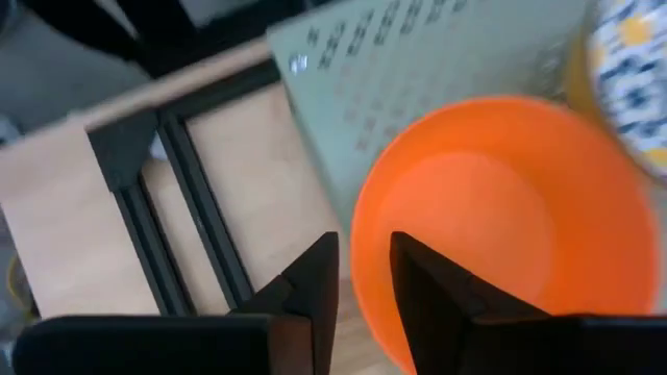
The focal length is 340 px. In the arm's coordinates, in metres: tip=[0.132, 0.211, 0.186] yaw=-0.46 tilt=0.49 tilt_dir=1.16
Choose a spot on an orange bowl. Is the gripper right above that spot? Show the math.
Orange bowl: pixel (503, 181)
Spot straight below the gripper: (354, 243)
Offset right in the image ≈ 0.067 m
Offset up in the image ≈ 0.030 m
Image right, in the arm's axes = (cos(yaw), sin(yaw)) = (cos(-0.46), sin(-0.46)) = (0.896, -0.444)
Image up, in the arm's axes = (-sin(yaw), cos(yaw)) = (0.444, 0.896)
Move = offset right × image right + offset up × image up = 0.067 × (0.896, -0.444) + 0.030 × (0.444, 0.896) = (0.073, -0.003) m
Target = tip + move = (0.132, 0.211) + (0.073, -0.003) = (0.205, 0.208) m
Length of the move = √(0.073² + (-0.003)²) = 0.073 m
Lined up (within 0.02 m)? 0.073 ≥ 0.02, so no
